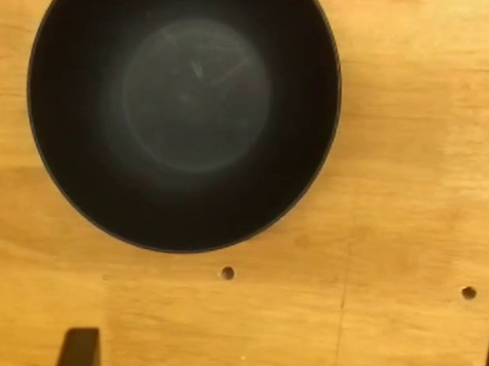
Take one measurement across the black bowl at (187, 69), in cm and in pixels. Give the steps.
Real span ~ 17.5 cm
Opposite edges: (28, 89), (339, 89)
Span in the image = 339 - 28 = 311 px
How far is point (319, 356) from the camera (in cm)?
51.2
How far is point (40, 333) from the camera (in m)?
0.541
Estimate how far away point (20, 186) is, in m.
0.505
